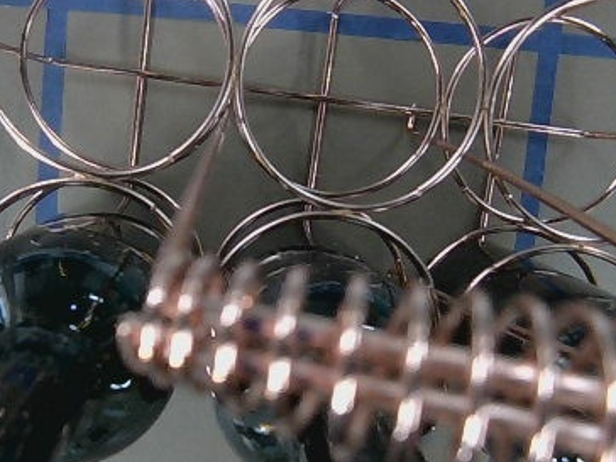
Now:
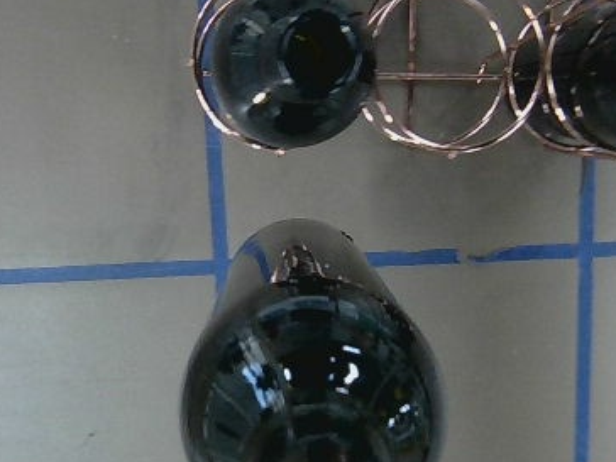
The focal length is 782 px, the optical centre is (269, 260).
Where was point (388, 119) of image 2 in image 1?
hidden
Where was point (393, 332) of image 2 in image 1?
moved
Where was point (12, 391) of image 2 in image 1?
out of view
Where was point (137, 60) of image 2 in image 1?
out of view
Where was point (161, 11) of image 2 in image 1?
out of view
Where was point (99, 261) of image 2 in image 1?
out of view
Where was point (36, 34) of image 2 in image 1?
out of view
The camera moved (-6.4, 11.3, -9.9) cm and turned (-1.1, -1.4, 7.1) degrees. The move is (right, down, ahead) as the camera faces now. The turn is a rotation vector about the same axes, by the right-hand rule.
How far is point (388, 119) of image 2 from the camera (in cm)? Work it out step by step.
Same point in image 1: hidden, so can't triangulate
Depth ≈ 49.0 cm
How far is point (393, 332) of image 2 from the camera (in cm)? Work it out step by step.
Same point in image 1: it moved, so can't triangulate
Depth ≈ 20.2 cm
